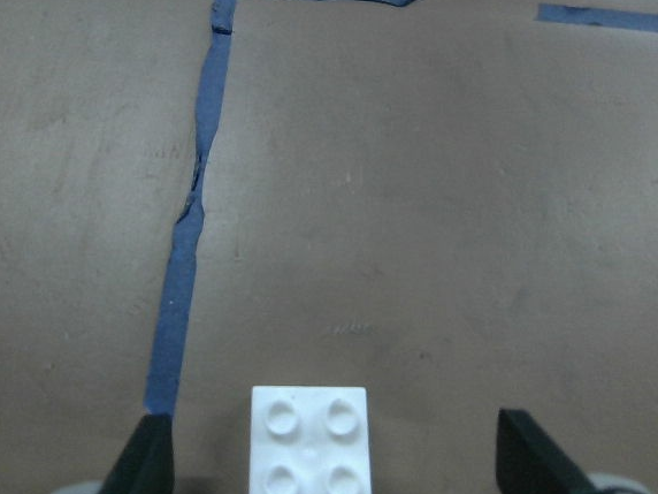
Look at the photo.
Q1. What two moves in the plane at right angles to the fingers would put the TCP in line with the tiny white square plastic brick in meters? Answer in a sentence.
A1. Move the gripper 0.008 m left and 0.008 m up.

